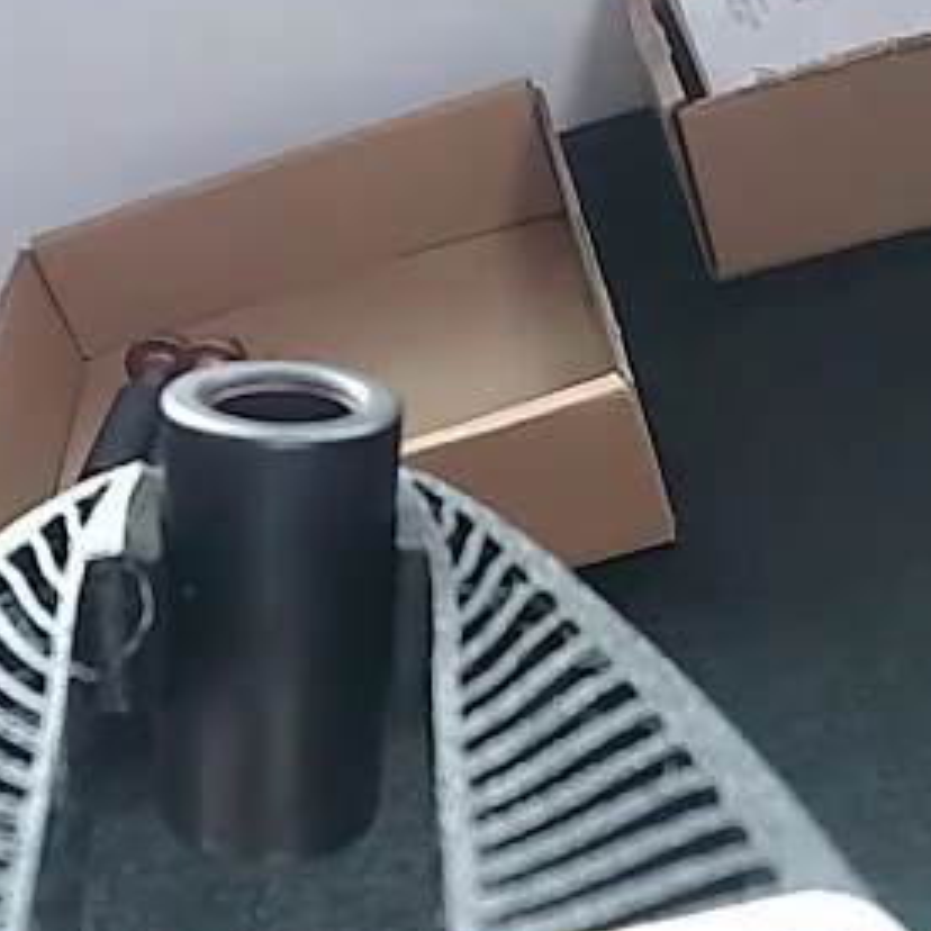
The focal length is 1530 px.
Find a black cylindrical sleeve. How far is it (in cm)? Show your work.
Pixel: (264, 635)
Endpoints: (269, 859), (281, 363)
Size in the image = √((281 - 269)² + (859 - 363)²) = 496 px
True size ≈ 4.0 cm
Distance from the camera = focal length × true size / size in the image = 1530 × 4.0 / 496 = 12.3 cm
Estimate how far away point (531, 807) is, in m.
0.093
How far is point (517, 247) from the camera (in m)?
0.424
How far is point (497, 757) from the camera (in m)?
0.098
